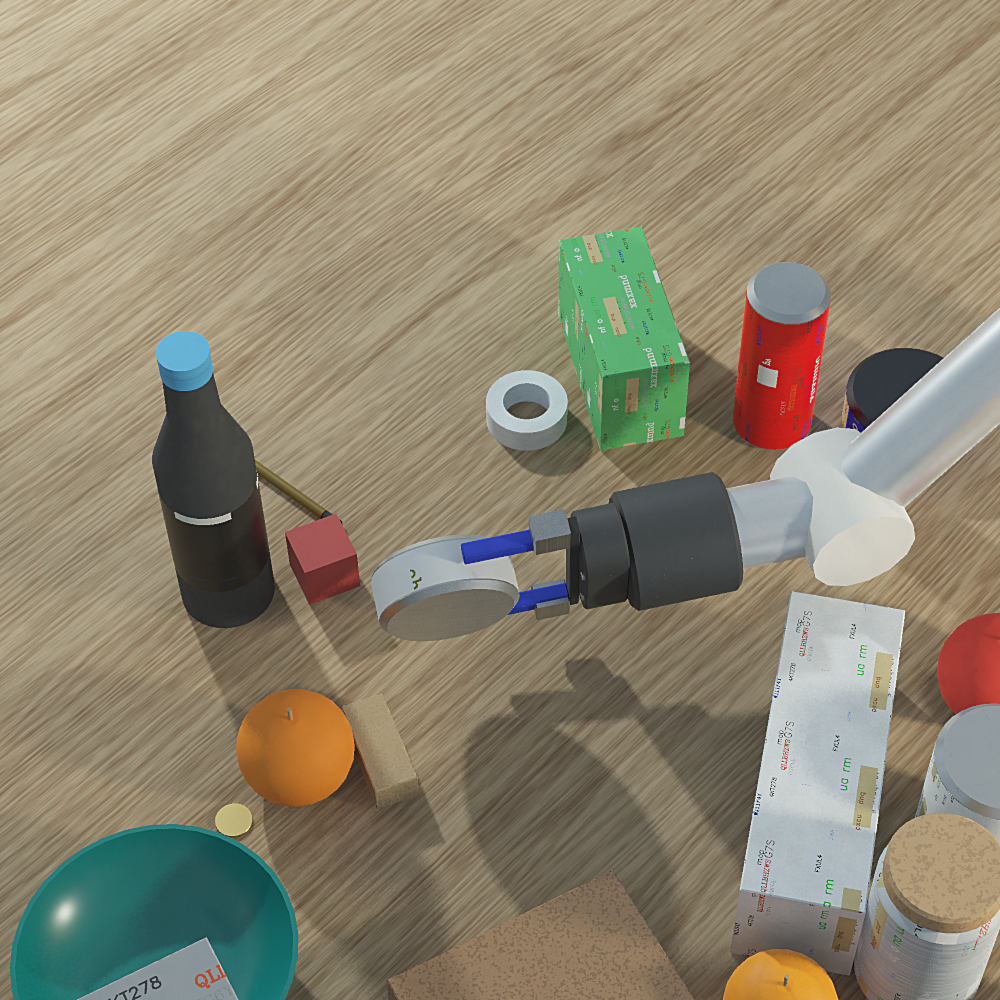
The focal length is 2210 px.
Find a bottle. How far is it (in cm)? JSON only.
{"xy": [209, 492], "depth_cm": 129.1}
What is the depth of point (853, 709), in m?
1.268
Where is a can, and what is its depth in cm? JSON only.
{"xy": [780, 354], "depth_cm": 140.2}
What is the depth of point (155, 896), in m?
1.277
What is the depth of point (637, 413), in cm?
146.2
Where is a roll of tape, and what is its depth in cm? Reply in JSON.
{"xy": [526, 428], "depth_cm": 147.3}
